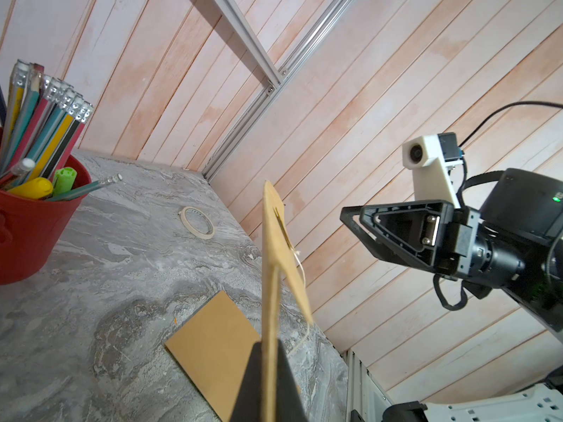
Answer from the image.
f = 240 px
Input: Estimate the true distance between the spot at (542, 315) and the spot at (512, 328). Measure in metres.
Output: Approx. 0.522 m
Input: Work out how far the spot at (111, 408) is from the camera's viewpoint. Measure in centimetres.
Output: Approx. 22.1 cm
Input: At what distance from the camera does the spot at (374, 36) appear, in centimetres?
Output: Approx. 68.8 cm
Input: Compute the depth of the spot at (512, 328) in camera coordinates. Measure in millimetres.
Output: Approx. 629 mm
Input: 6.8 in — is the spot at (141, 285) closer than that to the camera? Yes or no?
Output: No
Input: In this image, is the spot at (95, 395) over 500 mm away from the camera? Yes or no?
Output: No
